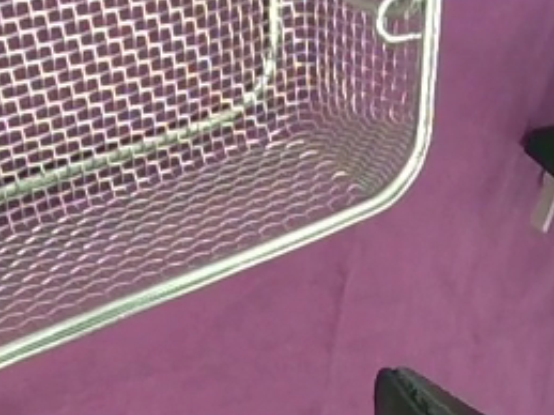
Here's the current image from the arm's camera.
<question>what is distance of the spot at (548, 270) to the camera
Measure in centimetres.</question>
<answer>It's about 52.7 centimetres away.</answer>
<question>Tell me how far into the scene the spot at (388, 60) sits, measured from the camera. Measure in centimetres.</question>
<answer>Around 30.7 centimetres.</answer>
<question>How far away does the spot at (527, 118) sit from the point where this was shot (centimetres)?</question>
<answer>Approximately 45.6 centimetres.</answer>
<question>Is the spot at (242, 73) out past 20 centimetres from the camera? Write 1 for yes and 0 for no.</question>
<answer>1</answer>
